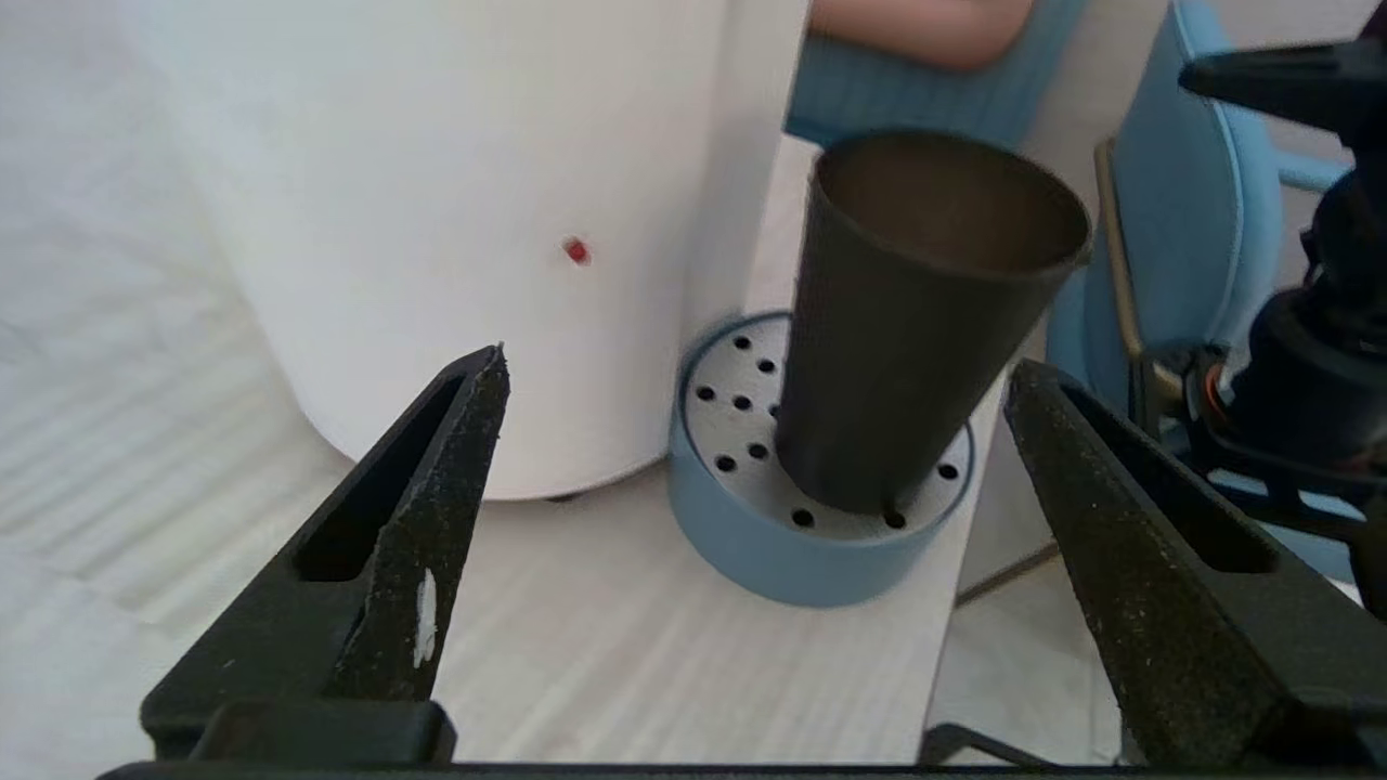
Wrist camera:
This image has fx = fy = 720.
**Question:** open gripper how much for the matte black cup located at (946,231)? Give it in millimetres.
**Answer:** 64 millimeters.

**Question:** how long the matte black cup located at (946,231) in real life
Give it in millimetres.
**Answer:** 121 millimeters.

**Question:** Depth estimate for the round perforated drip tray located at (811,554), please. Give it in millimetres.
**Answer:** 257 millimeters.

